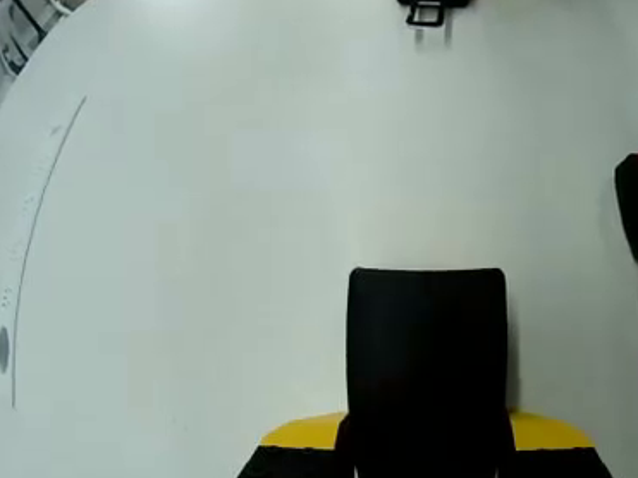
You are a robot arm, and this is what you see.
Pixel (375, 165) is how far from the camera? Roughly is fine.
16 centimeters, roughly.
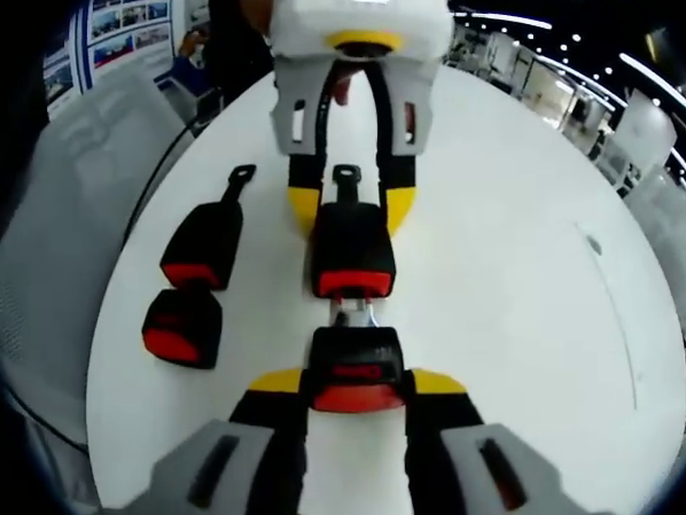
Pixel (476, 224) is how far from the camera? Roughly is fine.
21 centimeters, roughly.
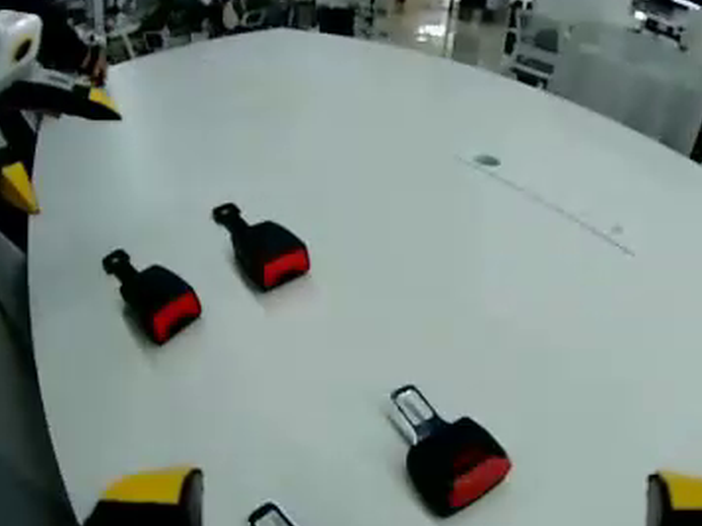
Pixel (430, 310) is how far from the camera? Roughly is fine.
34 centimeters, roughly.
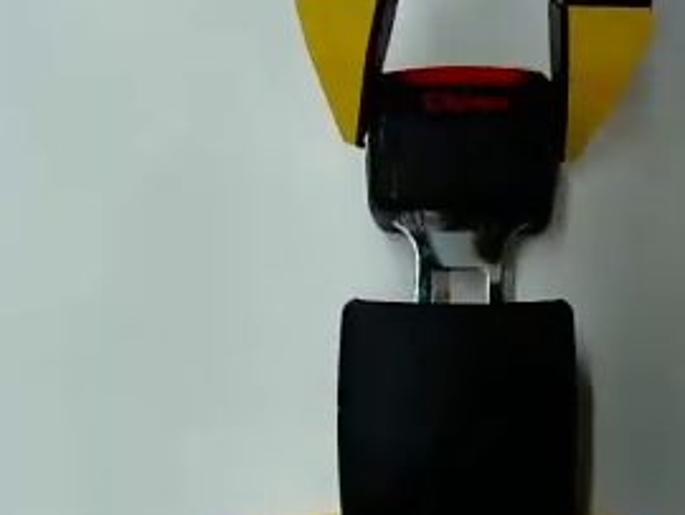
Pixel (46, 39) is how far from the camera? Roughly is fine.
24 centimeters, roughly.
